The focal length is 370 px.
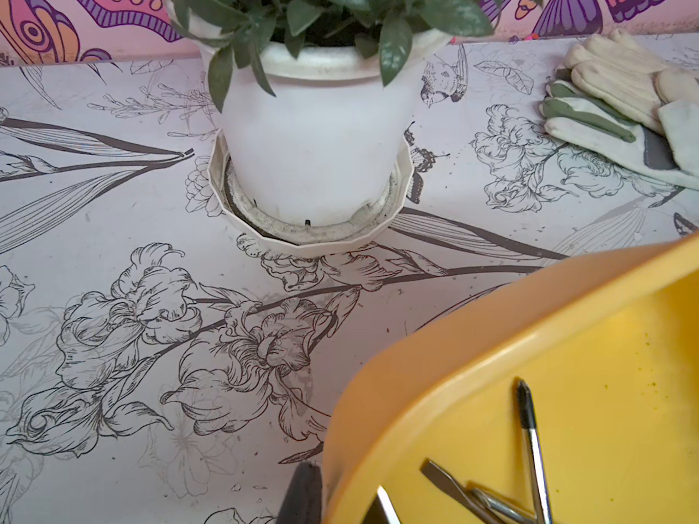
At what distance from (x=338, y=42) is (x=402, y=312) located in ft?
0.534

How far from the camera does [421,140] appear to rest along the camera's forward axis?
13.93 inches

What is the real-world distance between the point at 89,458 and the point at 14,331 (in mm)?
100

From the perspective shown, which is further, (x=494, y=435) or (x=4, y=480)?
(x=4, y=480)

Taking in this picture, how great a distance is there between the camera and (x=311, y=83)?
17.9 cm

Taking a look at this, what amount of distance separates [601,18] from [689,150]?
0.803ft

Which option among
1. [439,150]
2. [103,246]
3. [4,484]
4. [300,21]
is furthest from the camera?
[439,150]

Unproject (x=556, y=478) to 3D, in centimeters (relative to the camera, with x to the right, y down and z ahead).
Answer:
(8.4, 8.3, 15.2)

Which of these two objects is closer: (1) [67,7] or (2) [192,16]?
(2) [192,16]

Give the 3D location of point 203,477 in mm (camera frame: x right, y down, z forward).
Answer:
(-82, 114, 203)

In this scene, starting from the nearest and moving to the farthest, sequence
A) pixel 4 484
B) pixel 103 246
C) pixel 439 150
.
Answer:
pixel 4 484 → pixel 103 246 → pixel 439 150

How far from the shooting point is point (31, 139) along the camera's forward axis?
319mm

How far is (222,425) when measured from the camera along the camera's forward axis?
0.218m

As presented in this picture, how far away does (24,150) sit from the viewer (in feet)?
1.024

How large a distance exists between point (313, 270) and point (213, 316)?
7.6 centimetres

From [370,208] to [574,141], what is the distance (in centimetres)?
21.0

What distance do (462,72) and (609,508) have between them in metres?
0.385

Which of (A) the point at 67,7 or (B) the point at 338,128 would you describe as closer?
(B) the point at 338,128

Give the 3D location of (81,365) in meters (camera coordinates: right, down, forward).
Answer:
(-0.170, 0.062, 0.228)

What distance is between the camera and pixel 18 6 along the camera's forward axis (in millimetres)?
358

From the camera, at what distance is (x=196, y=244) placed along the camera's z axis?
0.278 m

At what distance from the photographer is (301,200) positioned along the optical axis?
262 mm

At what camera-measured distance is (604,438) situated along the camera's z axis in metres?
0.154
